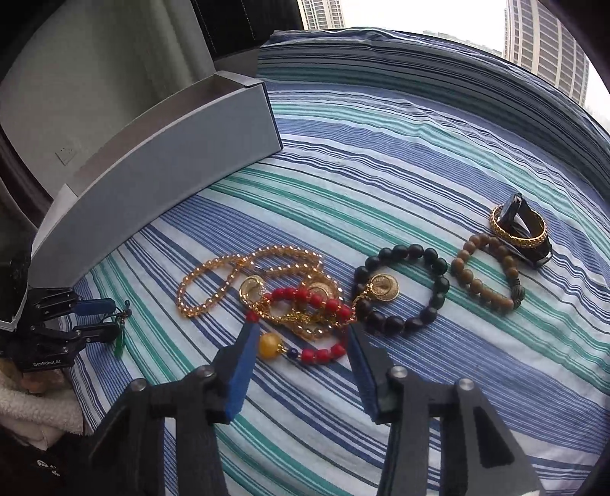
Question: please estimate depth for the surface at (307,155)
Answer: about 10 in

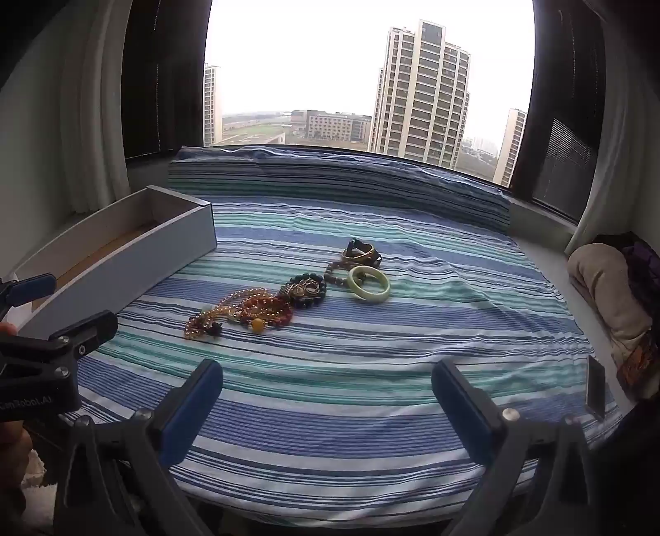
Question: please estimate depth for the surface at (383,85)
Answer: about 26 in

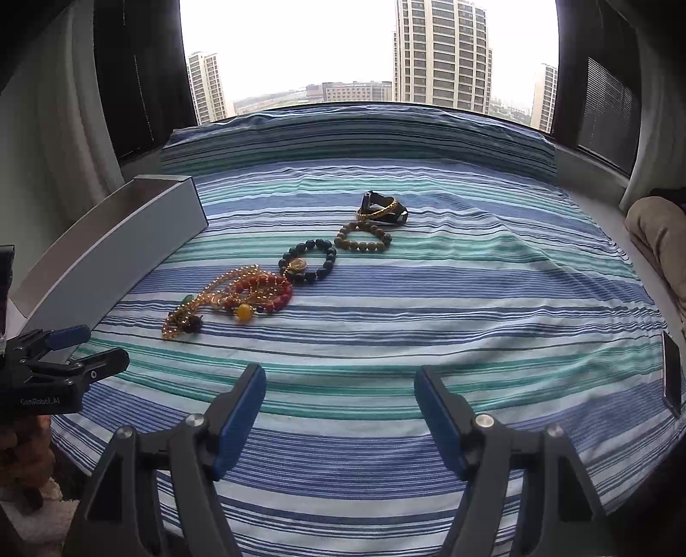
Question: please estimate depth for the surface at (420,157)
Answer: about 23 in

